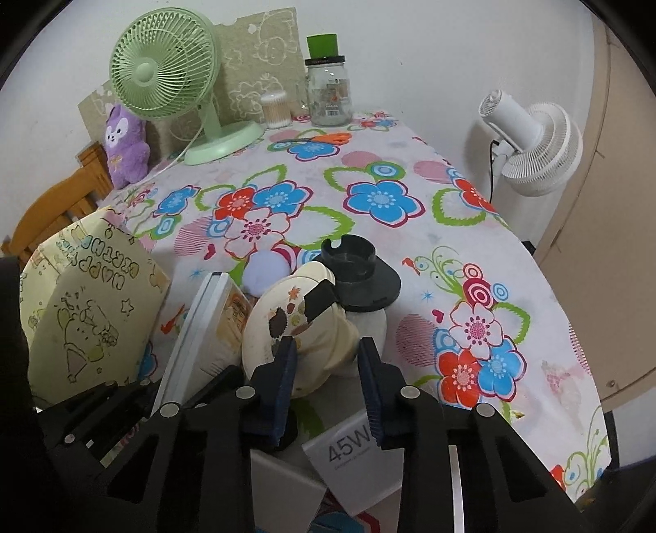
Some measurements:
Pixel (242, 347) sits 0.149 m from the camera.
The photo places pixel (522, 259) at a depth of 0.179 m.
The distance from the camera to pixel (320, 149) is 0.339 m.
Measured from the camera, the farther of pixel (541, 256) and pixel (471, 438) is pixel (541, 256).
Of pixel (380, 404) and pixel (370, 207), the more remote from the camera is pixel (370, 207).
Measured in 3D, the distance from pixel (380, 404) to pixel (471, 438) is 0.035 m.
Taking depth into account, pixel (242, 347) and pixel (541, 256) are 1.372 m apart.
